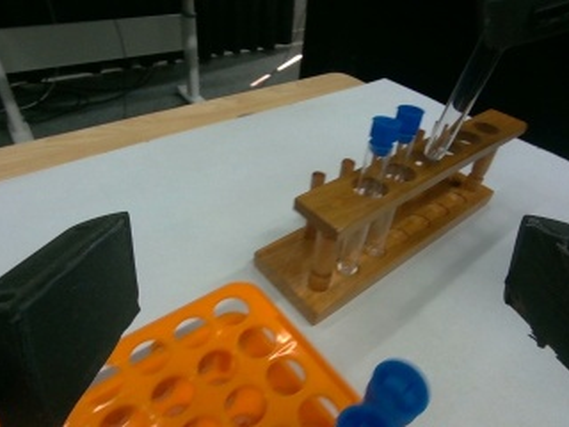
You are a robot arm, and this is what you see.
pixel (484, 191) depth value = 0.37 meters
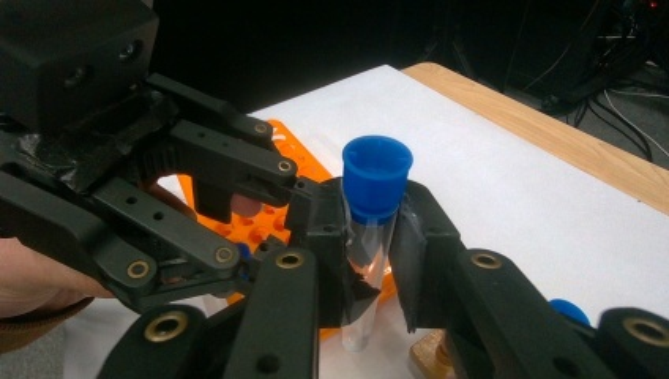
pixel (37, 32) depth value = 0.09 meters
